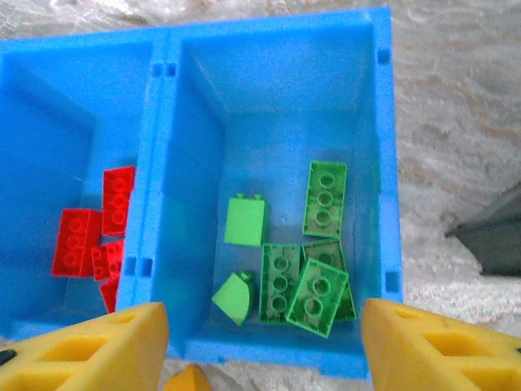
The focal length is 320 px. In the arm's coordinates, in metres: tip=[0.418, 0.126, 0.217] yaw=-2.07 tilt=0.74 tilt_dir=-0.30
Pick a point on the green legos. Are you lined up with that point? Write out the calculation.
Green legos: at (308, 270)
Spot straight below the gripper: (300, 297)
Gap right in the picture ~ 0.007 m
Gap up in the picture ~ 0.020 m
Picture right, in the arm's axes = (cos(yaw), sin(yaw)) = (cos(-2.07), sin(-2.07)) = (-0.479, -0.878)
Picture up, in the arm's axes = (-sin(yaw), cos(yaw)) = (0.878, -0.479)
Move = gap right * picture right + gap up * picture up = 0.007 * (-0.479, -0.878) + 0.020 * (0.878, -0.479) = (0.014, -0.016) m
Goal = tip + move = (0.418, 0.126) + (0.014, -0.016) = (0.432, 0.110) m
Length of the move = sqrt(0.014**2 + (-0.016)**2) = 0.021 m
Lined up (within 0.02 m)? 0.021 >= 0.02, so no
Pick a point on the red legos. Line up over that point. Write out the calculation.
Red legos: at (81, 236)
Spot straight below the gripper: (300, 297)
Gap right in the picture ~ -0.209 m
Gap up in the picture ~ 0.057 m
Picture right, in the arm's axes = (cos(yaw), sin(yaw)) = (cos(-2.07), sin(-2.07)) = (-0.479, -0.878)
Picture up, in the arm's axes = (-sin(yaw), cos(yaw)) = (0.878, -0.479)
Move = gap right * picture right + gap up * picture up = -0.209 * (-0.479, -0.878) + 0.057 * (0.878, -0.479) = (0.150, 0.156) m
Goal = tip + move = (0.418, 0.126) + (0.150, 0.156) = (0.568, 0.282) m
Length of the move = sqrt(0.150**2 + 0.156**2) = 0.216 m
Lined up to begin with (within 0.02 m)? 0.216 >= 0.02, so no
